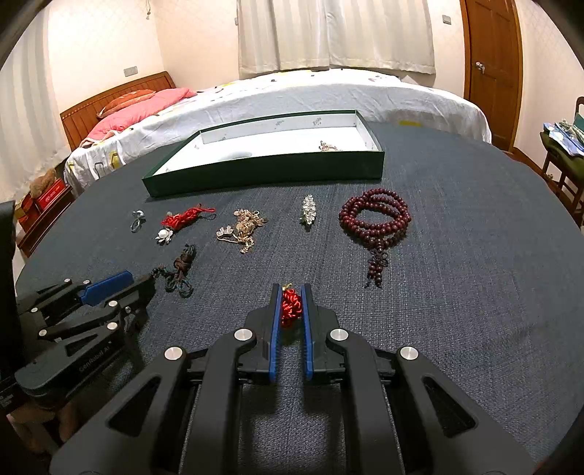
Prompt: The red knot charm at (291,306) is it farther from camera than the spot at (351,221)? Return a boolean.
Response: false

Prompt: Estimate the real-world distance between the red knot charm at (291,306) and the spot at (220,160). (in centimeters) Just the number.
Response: 30.3

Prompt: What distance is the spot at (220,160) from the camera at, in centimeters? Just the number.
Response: 34.7

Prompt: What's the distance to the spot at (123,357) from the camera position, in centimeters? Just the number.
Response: 11.9

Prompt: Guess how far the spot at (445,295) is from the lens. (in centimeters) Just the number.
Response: 12.7

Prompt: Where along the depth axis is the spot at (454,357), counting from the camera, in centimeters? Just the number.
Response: 9.5

